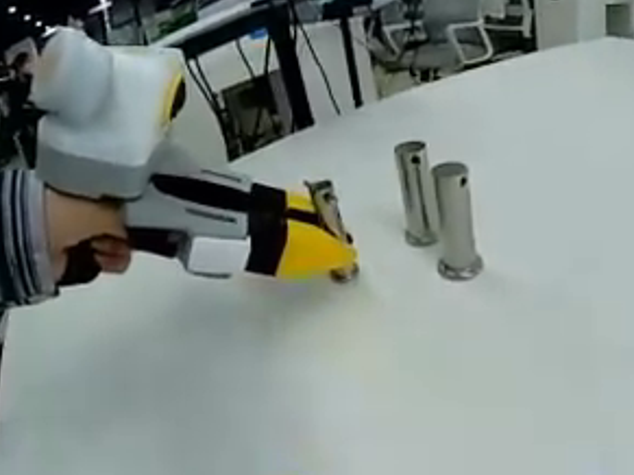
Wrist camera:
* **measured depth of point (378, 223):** 32.9 cm
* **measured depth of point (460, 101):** 54.1 cm
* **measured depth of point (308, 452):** 18.3 cm
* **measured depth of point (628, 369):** 16.4 cm
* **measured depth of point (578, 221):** 26.8 cm
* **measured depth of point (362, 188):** 38.7 cm
